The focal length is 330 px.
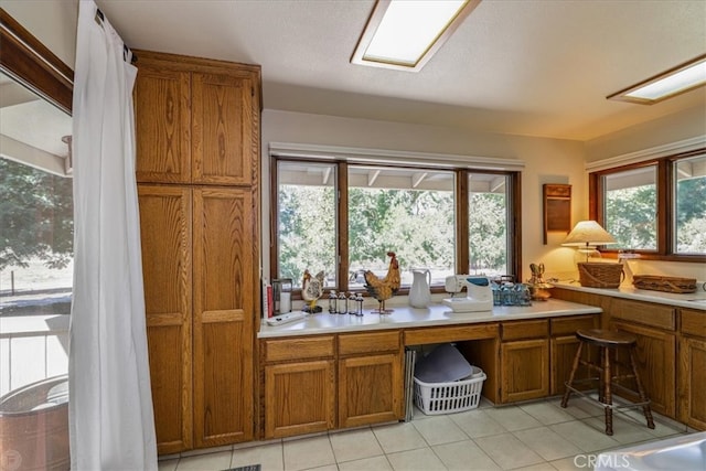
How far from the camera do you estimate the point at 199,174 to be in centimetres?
202

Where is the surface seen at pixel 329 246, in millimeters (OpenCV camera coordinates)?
(-215, 100, 2949)

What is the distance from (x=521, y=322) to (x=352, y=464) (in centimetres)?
165

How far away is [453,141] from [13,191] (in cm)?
311

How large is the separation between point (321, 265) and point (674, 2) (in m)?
2.65

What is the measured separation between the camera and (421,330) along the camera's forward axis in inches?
94.4

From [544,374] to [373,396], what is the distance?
147cm

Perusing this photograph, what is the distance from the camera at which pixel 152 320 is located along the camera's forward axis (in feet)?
6.39

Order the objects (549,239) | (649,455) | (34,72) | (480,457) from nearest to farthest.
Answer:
(649,455) < (34,72) < (480,457) < (549,239)

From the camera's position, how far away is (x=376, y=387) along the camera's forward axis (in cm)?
232

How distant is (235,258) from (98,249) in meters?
0.71

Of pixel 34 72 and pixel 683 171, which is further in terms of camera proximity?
pixel 683 171

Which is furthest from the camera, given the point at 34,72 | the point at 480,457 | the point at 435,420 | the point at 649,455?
the point at 435,420

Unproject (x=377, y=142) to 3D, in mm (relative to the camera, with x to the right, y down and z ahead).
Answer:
(228, -851, 2990)

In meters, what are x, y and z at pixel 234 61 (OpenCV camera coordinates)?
(-0.75, -1.10, 2.05)

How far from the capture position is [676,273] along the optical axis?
2875mm

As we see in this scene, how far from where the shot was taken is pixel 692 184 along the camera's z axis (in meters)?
2.82

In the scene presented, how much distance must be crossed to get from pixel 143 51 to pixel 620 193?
4.31 m

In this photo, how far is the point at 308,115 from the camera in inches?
111

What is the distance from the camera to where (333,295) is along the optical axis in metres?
2.70

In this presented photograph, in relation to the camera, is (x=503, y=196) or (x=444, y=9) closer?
(x=444, y=9)

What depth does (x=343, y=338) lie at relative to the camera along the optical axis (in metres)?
2.25

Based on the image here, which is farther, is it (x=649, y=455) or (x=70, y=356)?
(x=70, y=356)
